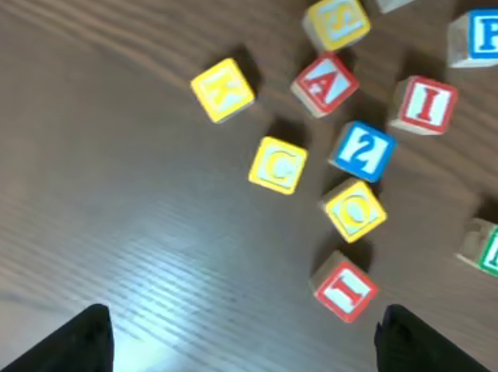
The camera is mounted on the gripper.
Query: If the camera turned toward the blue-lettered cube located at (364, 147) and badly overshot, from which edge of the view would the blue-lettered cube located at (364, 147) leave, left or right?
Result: left
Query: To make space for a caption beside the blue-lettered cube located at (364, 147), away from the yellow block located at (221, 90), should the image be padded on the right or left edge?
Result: right
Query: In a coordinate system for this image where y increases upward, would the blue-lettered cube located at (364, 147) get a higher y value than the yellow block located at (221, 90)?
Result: no
